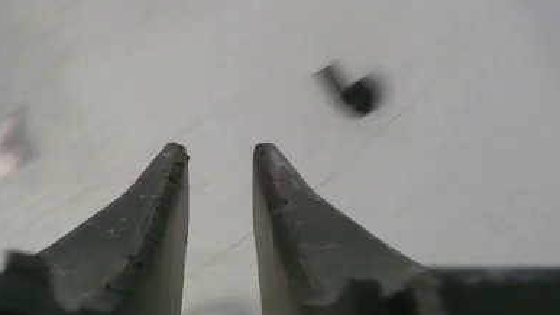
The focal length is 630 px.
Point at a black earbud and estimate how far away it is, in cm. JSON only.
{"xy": [358, 94], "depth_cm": 29.6}
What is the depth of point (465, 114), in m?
0.293
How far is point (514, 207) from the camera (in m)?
0.289
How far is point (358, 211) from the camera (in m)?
0.302
